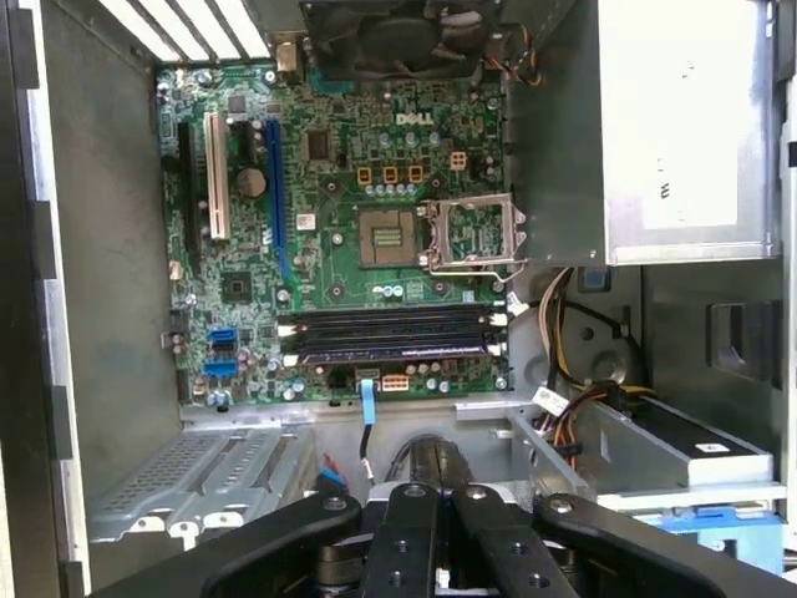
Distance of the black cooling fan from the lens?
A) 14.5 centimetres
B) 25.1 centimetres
B) 25.1 centimetres

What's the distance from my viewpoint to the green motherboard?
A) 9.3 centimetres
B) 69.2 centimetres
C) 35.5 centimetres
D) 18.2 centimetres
C) 35.5 centimetres

